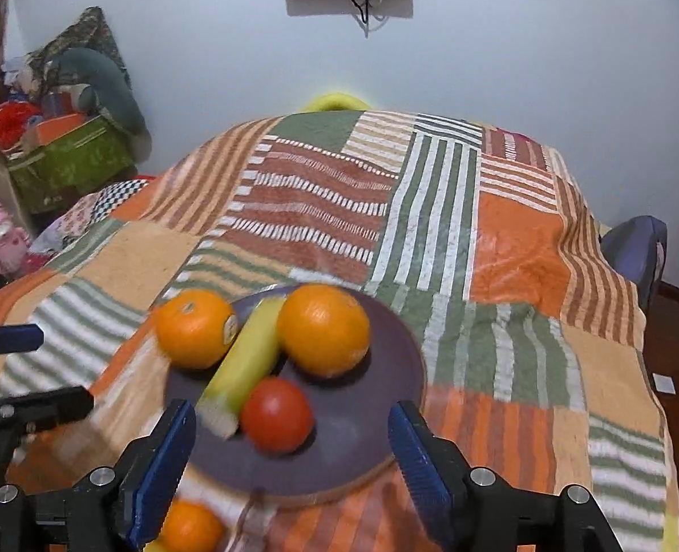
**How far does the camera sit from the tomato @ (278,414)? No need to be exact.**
I'd estimate 192 millimeters.

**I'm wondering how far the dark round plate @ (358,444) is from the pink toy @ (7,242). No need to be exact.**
I'd say 985 millimeters.

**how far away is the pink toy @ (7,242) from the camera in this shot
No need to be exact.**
Depth: 613 millimeters.

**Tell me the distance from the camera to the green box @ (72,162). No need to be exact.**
I'd say 1062 millimeters.

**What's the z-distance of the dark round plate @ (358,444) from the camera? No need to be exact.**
Its depth is about 205 millimeters.

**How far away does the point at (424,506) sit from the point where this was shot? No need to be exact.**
About 76 millimeters.

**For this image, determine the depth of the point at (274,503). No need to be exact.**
Estimated at 170 millimeters.

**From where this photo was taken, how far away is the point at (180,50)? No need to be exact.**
Roughly 1089 millimeters from the viewpoint.

